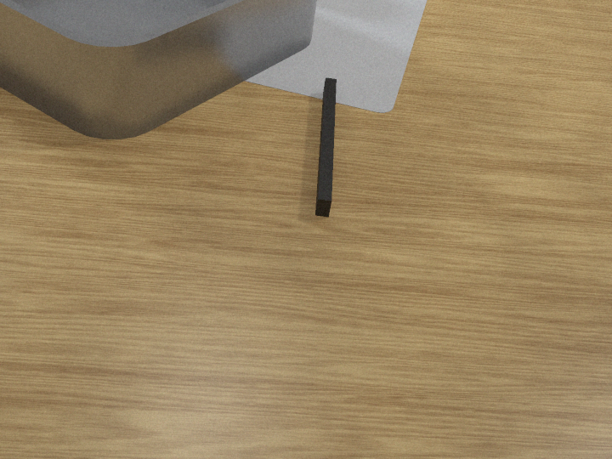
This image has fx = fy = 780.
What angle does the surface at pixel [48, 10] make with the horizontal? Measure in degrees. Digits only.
0
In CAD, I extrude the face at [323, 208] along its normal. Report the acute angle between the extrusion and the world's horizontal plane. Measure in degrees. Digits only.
0
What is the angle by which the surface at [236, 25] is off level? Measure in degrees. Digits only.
90
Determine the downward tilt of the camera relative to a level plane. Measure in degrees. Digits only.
40
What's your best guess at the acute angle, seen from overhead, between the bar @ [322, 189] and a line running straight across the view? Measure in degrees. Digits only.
87
